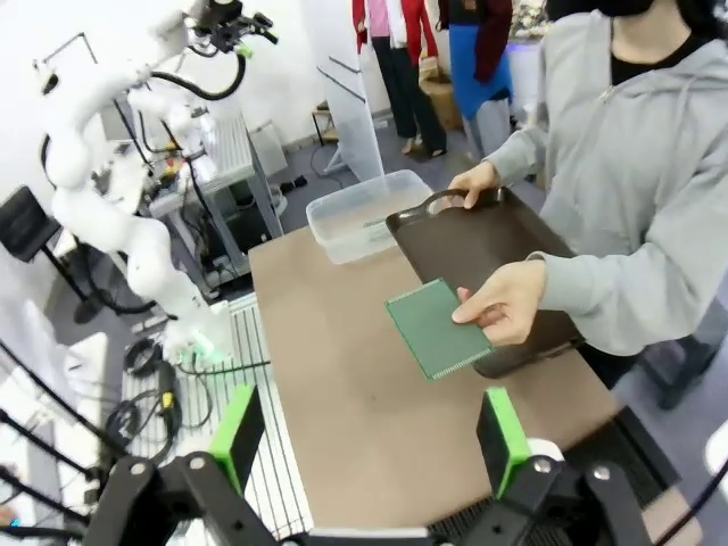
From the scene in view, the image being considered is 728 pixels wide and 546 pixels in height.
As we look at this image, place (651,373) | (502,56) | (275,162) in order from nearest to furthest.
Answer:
1. (651,373)
2. (502,56)
3. (275,162)

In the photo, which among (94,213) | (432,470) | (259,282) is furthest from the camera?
(259,282)

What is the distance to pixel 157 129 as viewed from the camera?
2.315m

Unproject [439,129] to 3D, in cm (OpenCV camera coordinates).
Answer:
(56.0, -114.1, 284.4)

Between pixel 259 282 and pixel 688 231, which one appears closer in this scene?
pixel 688 231

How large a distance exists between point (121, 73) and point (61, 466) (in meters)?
1.078

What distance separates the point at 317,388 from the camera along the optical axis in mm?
824

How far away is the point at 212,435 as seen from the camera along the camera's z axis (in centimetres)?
94.0

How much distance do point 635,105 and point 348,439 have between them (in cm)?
75.1

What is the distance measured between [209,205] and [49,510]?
1.621 m

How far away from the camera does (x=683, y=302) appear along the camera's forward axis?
1.430 ft

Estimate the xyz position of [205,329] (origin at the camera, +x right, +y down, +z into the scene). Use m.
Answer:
(-0.449, 0.131, 1.089)

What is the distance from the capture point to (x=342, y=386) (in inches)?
32.15

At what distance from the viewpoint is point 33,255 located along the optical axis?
2015 millimetres

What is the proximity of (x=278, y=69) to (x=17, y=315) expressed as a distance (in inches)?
111.59

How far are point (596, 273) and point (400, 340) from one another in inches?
18.59

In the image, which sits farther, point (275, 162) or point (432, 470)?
point (275, 162)

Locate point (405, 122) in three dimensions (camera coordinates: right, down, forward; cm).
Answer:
(32.0, -124.5, 298.4)

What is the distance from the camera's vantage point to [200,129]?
2.394 metres

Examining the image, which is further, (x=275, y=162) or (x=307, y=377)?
(x=275, y=162)

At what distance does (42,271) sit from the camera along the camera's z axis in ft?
8.994

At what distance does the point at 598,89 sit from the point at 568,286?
337mm

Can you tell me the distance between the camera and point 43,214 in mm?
2250
